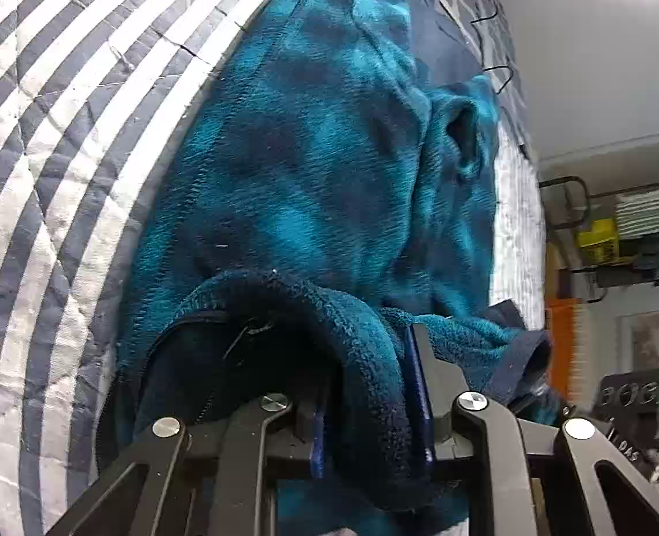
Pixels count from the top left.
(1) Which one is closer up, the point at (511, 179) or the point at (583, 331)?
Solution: That would be the point at (511, 179).
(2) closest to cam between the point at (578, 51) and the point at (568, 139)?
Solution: Pretty sure it's the point at (578, 51).
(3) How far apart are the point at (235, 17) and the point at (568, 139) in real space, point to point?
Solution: 2257mm
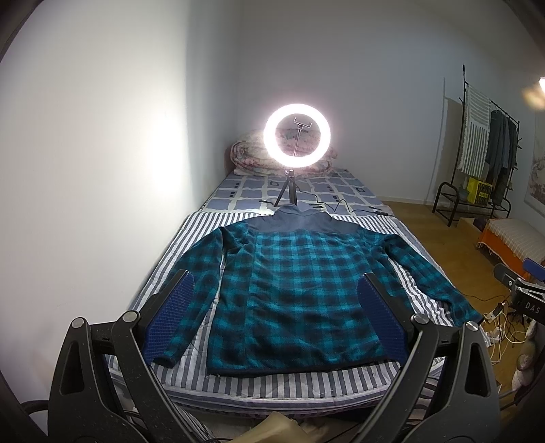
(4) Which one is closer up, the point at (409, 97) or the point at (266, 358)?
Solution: That would be the point at (266, 358).
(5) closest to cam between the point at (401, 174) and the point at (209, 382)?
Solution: Pretty sure it's the point at (209, 382).
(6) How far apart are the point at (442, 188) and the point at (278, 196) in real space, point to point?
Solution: 1957mm
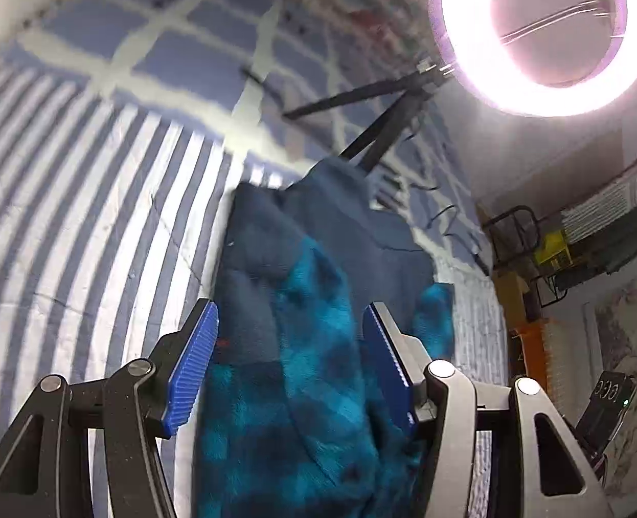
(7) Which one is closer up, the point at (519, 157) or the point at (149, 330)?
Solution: That would be the point at (149, 330).
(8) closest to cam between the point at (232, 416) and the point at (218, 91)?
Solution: Pretty sure it's the point at (232, 416).
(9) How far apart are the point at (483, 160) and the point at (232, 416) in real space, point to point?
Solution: 2052mm
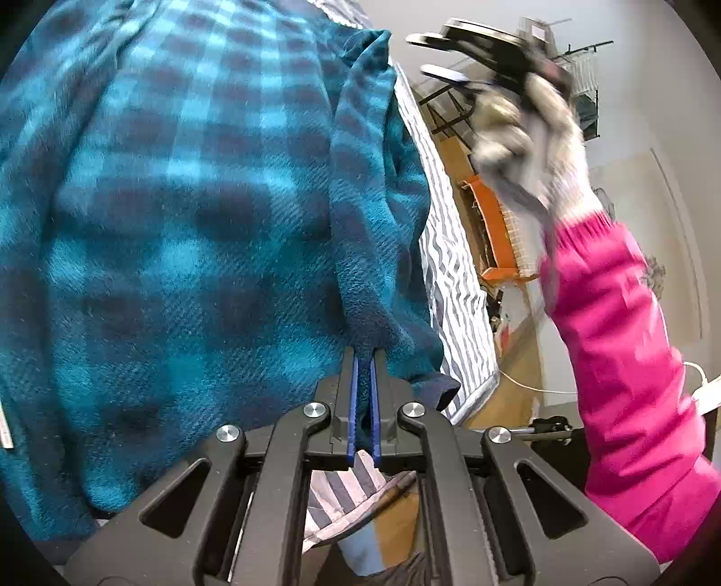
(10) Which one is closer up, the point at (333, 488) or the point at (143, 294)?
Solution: That would be the point at (143, 294).
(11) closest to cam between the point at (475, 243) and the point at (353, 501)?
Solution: Pretty sure it's the point at (353, 501).
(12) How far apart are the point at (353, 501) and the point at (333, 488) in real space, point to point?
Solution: 20mm
